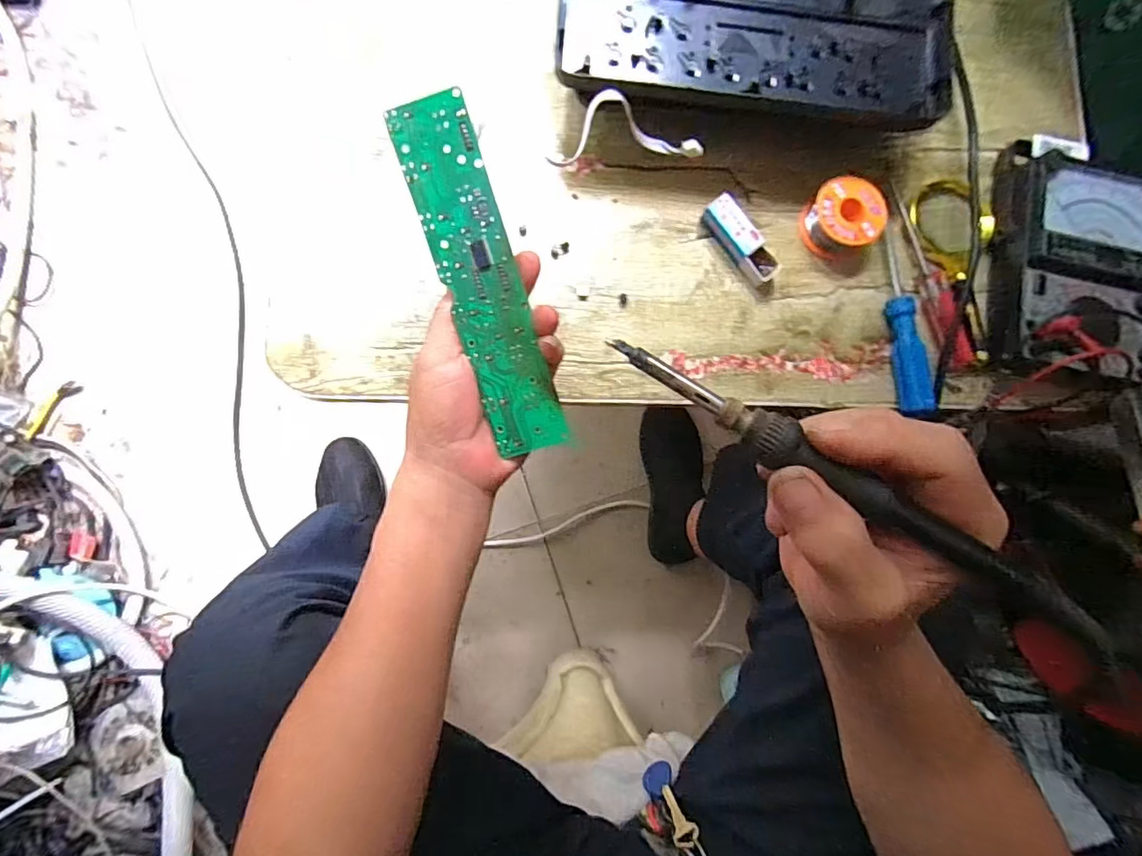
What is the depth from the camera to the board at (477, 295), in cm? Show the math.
Opposite edges: (419, 99), (538, 450)
Real span across the line of sight ≈ 21.9 cm
Apparent span = sqrt((538 - 419)^2 + (450 - 99)^2) = 371 px
Focal length ≈ 530 px
Depth = focal length * real span / apparent span = 530 * 21.9 / 371 = 31.3 cm
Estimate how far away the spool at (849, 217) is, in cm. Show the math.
Opposite edges: (800, 220), (888, 219)
Real span across the line of sight ≈ 6.9 cm
Apparent span = sqrt((888 - 800)^2 + (220 - 219)^2) = 88 px
Depth = focal length * real span / apparent span = 530 * 6.9 / 88 = 41.6 cm
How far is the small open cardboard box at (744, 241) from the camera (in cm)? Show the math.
Opposite edges: (709, 203), (774, 280)
Real span across the line of sight ≈ 7.8 cm
Apparent span = sqrt((774 - 709)^2 + (280 - 203)^2) = 101 px
Depth = focal length * real span / apparent span = 530 * 7.8 / 101 = 40.9 cm
